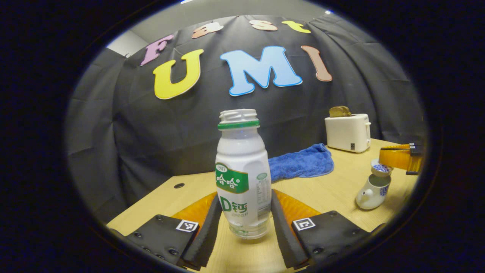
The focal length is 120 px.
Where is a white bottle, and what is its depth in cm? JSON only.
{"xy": [243, 175], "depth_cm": 9.3}
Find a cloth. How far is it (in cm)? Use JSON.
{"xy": [308, 163], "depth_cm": 39.3}
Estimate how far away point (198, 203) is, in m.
0.103
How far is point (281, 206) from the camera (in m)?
0.095
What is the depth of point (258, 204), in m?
0.100
